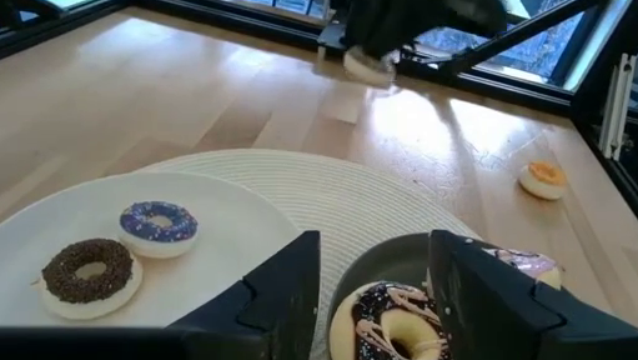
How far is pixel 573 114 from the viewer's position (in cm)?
57.9

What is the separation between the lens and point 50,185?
1.018 ft

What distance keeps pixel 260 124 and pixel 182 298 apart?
0.227m

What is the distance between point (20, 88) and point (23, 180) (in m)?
0.156

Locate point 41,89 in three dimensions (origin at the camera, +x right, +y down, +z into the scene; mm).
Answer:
(-276, -90, 416)

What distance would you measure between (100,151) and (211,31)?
33.4cm

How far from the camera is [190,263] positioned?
26.9 centimetres

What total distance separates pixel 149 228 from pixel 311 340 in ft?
0.640

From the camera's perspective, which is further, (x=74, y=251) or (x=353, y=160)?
(x=353, y=160)

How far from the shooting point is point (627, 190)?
44.3 centimetres

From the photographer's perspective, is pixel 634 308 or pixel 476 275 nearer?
pixel 476 275

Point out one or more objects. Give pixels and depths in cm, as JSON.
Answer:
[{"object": "tiny purple donut", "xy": [159, 225], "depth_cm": 26.2}, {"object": "tiny brown donut", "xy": [91, 271], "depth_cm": 22.9}]

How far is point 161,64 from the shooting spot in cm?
50.6

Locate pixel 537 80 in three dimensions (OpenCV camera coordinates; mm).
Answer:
(348, -158, 623)

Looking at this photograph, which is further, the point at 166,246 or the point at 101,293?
the point at 166,246

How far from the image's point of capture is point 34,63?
45.5cm

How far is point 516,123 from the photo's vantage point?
1.800 ft

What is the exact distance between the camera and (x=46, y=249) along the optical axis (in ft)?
0.832
